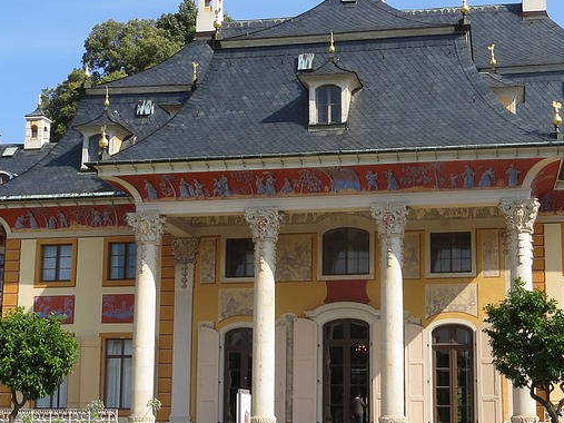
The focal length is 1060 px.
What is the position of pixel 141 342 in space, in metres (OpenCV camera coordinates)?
(-3.78, 3.55, 29.15)

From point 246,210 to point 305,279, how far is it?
3387 millimetres

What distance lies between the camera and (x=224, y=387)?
31279 millimetres

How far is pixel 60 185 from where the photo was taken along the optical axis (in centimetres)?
3382

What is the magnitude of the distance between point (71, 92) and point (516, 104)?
22.5 meters

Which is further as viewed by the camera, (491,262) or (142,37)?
(142,37)

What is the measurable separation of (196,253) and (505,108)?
10.1 metres

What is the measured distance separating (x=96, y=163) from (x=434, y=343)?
1060cm

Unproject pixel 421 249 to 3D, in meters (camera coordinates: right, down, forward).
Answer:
(4.00, 1.10, 30.25)

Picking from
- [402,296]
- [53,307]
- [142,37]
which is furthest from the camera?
[142,37]

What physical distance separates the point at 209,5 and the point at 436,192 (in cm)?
1612

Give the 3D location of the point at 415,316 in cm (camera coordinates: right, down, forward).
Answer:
(380, 299, 2991)

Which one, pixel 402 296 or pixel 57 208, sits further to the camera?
pixel 57 208

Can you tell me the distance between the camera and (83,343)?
3272 cm

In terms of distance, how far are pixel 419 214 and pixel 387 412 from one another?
603cm

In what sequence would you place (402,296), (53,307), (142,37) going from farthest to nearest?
1. (142,37)
2. (53,307)
3. (402,296)

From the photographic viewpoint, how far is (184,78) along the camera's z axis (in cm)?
3617

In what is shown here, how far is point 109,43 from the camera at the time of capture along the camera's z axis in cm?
4839

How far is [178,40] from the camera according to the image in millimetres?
47569

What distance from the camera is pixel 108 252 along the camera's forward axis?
33.1 m

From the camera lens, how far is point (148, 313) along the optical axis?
29.3m

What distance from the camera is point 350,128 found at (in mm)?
28894

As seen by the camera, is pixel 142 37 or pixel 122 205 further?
pixel 142 37
